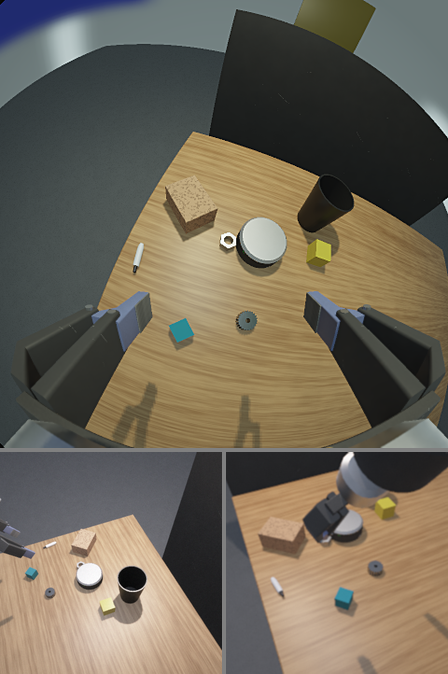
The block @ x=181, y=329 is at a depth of 23.5 cm.
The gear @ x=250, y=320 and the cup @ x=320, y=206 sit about 22.0 cm from each other.
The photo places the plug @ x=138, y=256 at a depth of 28.8 cm.
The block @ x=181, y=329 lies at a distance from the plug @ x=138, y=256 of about 13.0 cm.
